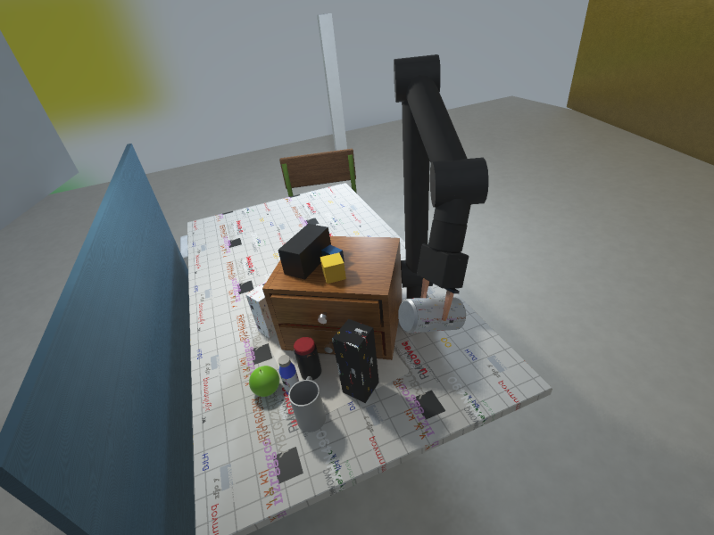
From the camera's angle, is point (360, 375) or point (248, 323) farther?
point (248, 323)

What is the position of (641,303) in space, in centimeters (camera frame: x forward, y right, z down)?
(210.1, 158.9, 20.2)

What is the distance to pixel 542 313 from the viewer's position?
211.5 cm

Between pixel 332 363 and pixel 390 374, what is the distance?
0.567 feet

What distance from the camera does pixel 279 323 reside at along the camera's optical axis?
1085 millimetres

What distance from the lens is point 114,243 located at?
3.578ft

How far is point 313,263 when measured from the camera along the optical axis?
105.0cm

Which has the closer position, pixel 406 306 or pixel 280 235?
pixel 406 306

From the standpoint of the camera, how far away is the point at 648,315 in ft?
6.65

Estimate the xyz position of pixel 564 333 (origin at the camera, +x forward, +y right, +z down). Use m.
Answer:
(1.979, 1.093, 0.350)

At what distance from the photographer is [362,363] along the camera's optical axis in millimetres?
898

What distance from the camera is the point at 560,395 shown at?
1.69m

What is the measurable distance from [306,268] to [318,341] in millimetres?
220

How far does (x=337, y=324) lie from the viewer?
1.02 m

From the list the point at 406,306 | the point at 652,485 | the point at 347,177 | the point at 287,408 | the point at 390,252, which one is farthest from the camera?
the point at 347,177

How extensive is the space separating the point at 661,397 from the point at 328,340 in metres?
1.56

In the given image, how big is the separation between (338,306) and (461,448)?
3.213 ft
